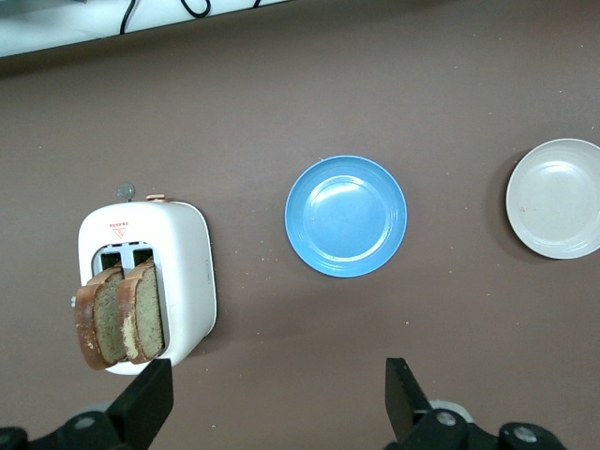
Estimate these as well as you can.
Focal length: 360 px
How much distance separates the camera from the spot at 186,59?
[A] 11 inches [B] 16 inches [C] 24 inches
C
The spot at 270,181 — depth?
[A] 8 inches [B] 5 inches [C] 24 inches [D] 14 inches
C
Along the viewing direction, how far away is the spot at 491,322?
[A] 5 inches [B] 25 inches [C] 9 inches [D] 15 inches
B
